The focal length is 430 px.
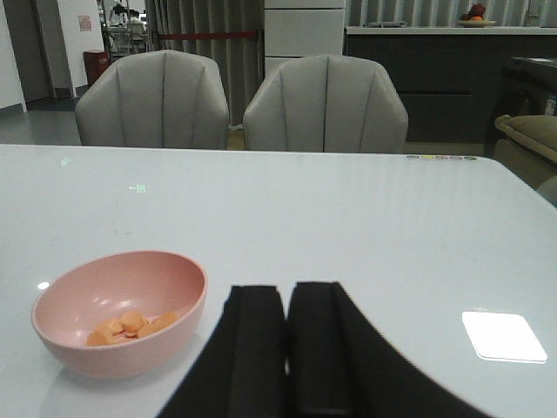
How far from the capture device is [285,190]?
718 millimetres

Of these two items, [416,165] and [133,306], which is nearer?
[133,306]

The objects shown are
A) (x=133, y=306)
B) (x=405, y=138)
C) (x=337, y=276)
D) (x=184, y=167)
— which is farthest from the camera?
(x=405, y=138)

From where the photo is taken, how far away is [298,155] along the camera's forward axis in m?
0.903

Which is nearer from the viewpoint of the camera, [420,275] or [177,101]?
[420,275]

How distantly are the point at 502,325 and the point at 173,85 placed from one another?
1.240 metres

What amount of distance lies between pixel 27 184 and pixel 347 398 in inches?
31.34

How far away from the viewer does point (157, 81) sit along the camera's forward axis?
55.82 inches

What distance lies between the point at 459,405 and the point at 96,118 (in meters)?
1.444

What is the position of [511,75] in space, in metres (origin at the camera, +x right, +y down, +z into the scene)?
(1.087, -0.570, 1.997)

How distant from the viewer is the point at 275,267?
1.619ft

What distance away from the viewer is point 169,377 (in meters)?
0.343

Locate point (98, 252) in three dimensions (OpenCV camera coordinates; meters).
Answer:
(-0.216, 0.065, 0.526)

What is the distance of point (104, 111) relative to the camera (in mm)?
1367

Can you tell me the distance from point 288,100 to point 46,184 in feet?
2.538

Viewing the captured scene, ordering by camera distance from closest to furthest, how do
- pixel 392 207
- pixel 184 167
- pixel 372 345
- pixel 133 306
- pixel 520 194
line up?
pixel 372 345
pixel 133 306
pixel 392 207
pixel 520 194
pixel 184 167

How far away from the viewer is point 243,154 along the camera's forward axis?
909 mm

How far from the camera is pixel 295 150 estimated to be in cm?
134.7

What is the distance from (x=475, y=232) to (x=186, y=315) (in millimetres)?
425

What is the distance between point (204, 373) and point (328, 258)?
0.443m

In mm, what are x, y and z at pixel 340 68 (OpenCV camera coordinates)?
(199, -401, 1321)

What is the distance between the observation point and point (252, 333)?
9.4 cm

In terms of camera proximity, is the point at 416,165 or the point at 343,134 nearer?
the point at 416,165
